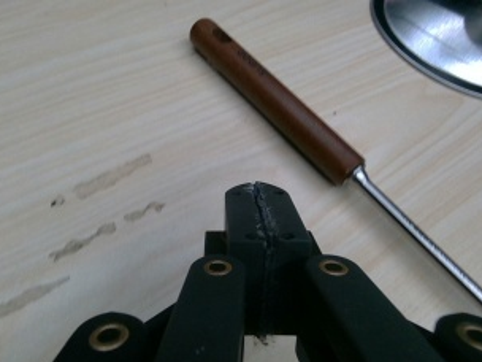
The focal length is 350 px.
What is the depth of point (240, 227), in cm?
8.3
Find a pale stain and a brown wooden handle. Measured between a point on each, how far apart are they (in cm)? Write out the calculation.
Pale stain: pixel (35, 292), depth ≈ 13.7 cm
Brown wooden handle: pixel (303, 129), depth ≈ 17.0 cm
Gap in the image plane ≈ 13.5 cm
Depth gap = 17.0 - 13.7 = 3.3 cm
Total distance = sqrt(gap in the image plane^2 + depth gap^2) = sqrt(13.5^2 + 3.3^2) = 13.9 cm
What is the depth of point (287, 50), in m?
0.22
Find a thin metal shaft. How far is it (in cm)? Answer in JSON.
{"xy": [360, 177], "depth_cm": 16.3}
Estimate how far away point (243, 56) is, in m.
0.19
